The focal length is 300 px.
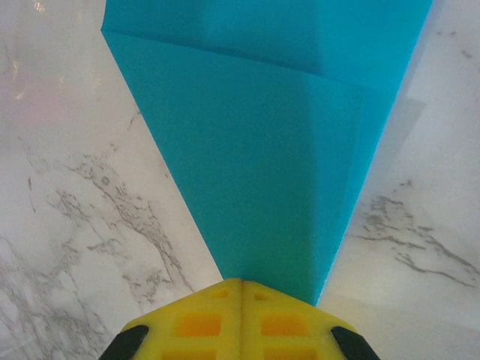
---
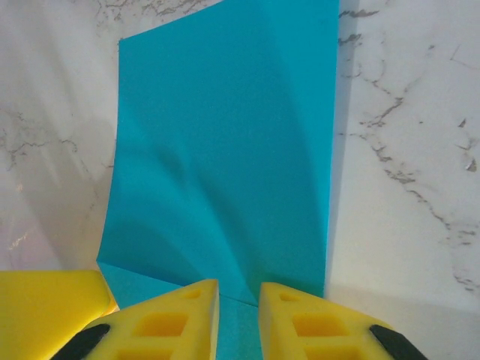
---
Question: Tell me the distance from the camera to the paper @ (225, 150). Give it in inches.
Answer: 4.0 in.

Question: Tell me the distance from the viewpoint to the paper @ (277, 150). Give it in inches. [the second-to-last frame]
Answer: 3.2 in.

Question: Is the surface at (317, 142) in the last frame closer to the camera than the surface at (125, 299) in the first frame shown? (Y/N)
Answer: Y.

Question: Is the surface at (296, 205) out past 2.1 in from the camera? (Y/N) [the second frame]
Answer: Y.

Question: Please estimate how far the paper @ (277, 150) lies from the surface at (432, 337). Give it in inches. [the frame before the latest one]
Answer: 2.2 in.

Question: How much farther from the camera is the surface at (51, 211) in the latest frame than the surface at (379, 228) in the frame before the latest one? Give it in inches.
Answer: 3.7 in.

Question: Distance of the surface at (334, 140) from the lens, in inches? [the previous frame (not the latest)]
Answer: 2.8 in.

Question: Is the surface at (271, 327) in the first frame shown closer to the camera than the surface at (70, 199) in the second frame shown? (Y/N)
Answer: Y.

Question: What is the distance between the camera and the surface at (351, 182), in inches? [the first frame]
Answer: 2.8 in.

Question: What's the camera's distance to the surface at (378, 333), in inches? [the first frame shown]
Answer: 2.9 in.

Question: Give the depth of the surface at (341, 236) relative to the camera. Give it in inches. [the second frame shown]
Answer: 3.3 in.

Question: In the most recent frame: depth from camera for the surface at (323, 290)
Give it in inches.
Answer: 3.3 in.

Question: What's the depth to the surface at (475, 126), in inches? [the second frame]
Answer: 2.7 in.

